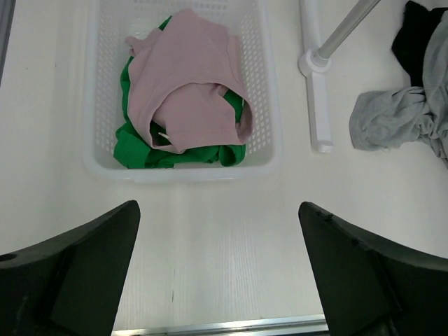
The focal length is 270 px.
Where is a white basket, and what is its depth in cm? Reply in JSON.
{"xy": [115, 19], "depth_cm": 44.5}
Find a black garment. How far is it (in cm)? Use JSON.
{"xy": [421, 22], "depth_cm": 59.8}
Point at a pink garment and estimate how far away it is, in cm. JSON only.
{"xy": [184, 66], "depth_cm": 39.4}
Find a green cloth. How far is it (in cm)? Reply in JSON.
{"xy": [133, 152], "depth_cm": 37.2}
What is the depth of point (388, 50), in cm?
59.4
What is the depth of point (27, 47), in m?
0.457
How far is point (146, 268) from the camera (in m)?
0.413
